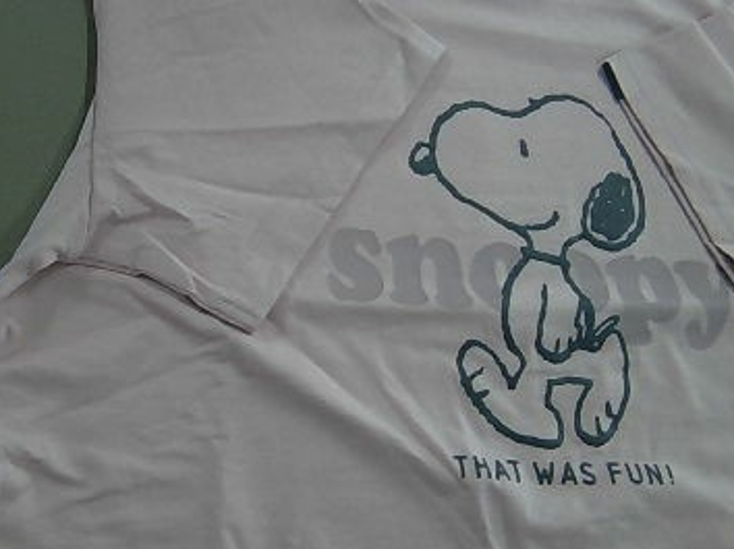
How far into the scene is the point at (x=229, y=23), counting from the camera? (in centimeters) 43.0 centimeters
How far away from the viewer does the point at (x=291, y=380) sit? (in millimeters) 399 millimeters
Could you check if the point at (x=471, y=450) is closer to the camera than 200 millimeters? no
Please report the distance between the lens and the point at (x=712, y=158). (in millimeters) 509 millimeters
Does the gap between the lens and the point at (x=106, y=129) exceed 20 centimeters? yes
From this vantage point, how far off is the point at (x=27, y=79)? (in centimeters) 39.1 centimeters
